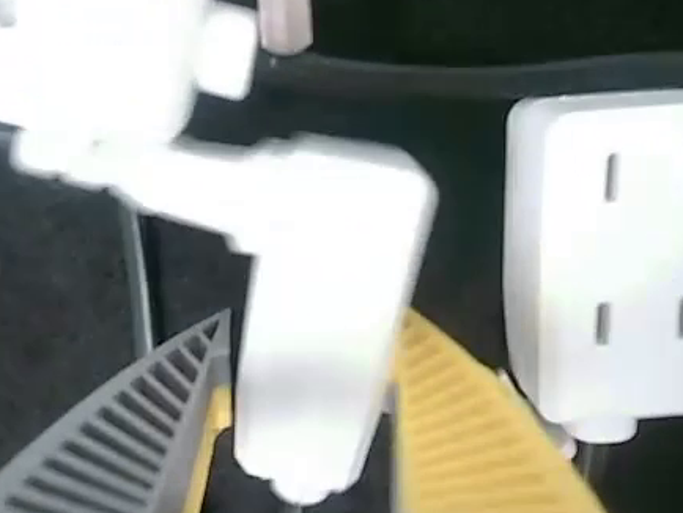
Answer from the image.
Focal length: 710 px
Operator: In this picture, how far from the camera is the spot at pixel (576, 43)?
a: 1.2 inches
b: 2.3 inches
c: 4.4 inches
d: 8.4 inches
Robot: c
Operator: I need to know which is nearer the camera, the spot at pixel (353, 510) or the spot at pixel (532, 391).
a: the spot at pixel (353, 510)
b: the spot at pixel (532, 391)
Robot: b
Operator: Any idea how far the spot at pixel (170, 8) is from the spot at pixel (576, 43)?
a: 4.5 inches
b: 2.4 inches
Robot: b
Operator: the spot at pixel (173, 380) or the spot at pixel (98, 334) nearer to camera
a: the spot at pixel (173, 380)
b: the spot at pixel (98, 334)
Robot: a
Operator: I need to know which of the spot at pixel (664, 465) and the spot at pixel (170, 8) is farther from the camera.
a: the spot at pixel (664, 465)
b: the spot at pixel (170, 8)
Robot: a
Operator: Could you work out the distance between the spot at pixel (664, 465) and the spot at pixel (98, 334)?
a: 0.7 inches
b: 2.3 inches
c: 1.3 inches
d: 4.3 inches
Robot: d
